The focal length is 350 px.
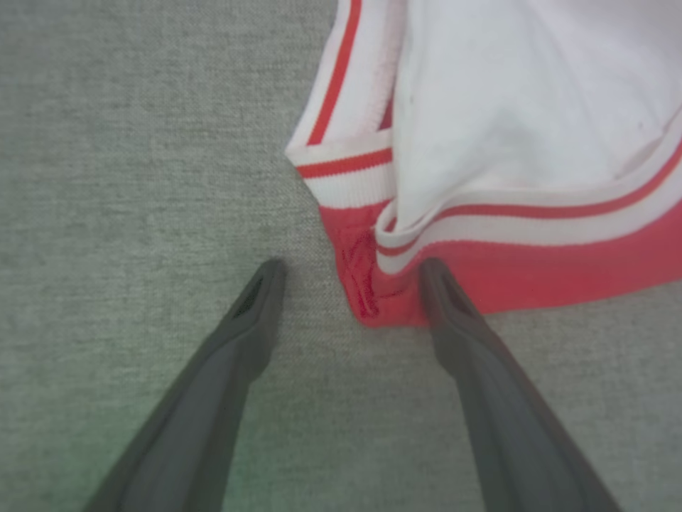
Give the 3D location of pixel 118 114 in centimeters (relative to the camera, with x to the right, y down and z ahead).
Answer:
(-6.2, -4.0, 9.9)

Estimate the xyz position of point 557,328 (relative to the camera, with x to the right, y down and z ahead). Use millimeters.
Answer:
(66, 22, 102)

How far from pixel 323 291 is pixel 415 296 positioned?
1.02 inches

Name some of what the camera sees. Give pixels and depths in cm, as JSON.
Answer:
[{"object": "garment", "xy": [623, 249], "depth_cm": 9.7}]

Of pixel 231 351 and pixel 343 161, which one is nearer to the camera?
pixel 231 351

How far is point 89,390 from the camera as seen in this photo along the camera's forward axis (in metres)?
0.095

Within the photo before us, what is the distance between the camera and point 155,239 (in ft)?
0.319

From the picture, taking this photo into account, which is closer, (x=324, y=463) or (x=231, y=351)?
(x=231, y=351)

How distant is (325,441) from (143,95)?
11.0cm

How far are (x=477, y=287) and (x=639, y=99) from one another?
79mm

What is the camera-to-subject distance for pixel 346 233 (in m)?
0.095

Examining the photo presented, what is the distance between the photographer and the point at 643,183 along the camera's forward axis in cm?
9.5

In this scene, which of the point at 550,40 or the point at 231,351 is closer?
the point at 231,351

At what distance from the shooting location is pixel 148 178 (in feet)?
0.323

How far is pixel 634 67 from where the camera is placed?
9.9cm

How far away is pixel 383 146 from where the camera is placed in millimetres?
94

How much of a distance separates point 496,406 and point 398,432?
0.045 m

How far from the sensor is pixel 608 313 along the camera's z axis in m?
0.103
